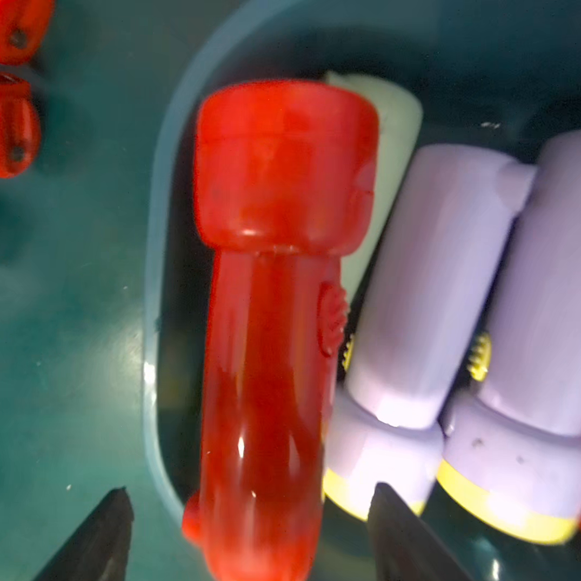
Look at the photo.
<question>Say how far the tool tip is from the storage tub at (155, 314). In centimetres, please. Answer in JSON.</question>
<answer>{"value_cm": 6}</answer>
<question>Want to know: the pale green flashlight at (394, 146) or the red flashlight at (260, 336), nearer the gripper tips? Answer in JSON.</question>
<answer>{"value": "red flashlight"}</answer>
